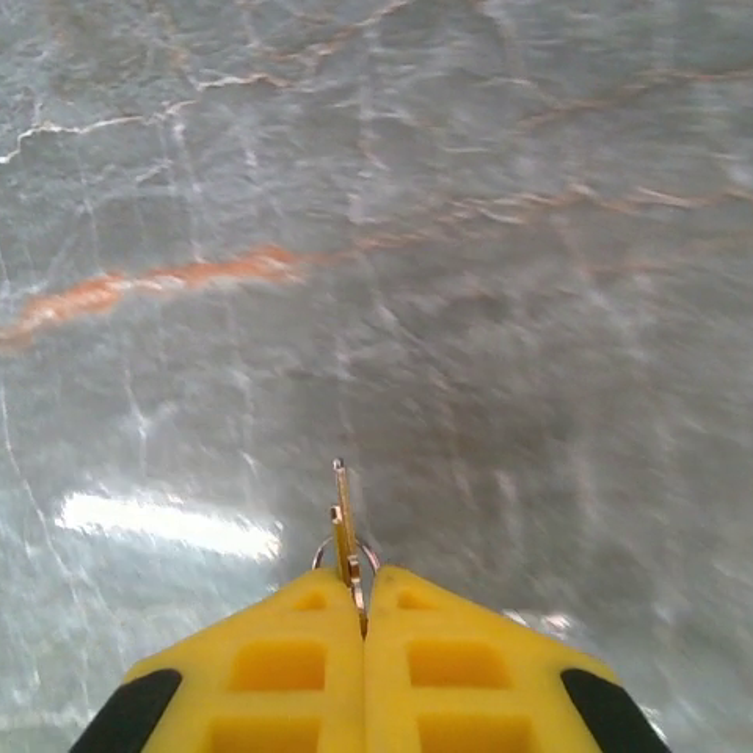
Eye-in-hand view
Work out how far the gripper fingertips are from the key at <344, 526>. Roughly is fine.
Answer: Around 0.02 m.
